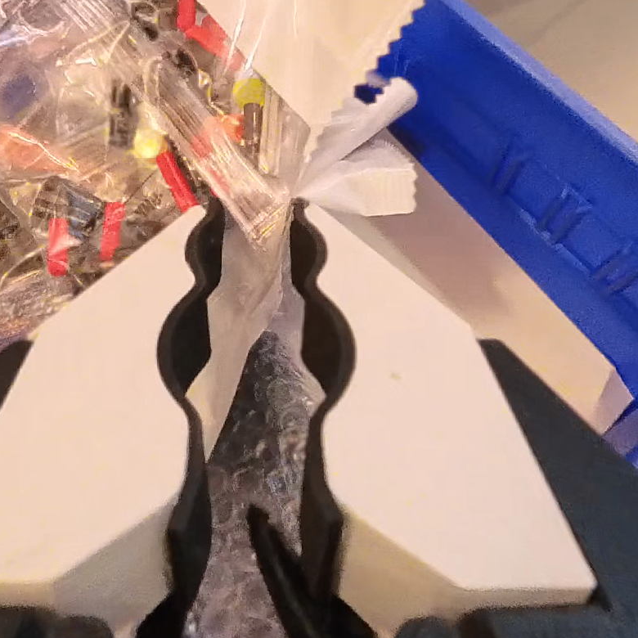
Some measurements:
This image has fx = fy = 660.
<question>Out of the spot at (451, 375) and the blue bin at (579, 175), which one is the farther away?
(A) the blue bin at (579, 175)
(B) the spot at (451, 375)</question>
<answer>(A)</answer>
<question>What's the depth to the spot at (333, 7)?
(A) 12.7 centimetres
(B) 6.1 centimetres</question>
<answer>(A)</answer>
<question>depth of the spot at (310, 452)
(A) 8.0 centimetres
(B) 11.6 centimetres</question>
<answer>(A)</answer>
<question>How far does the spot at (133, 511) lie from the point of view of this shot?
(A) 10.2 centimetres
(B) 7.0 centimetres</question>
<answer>(B)</answer>
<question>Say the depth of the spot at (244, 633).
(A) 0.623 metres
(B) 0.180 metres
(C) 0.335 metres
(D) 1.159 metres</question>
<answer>(B)</answer>
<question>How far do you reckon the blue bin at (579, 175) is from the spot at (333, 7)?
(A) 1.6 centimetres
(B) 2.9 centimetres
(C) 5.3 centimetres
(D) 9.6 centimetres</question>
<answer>(D)</answer>
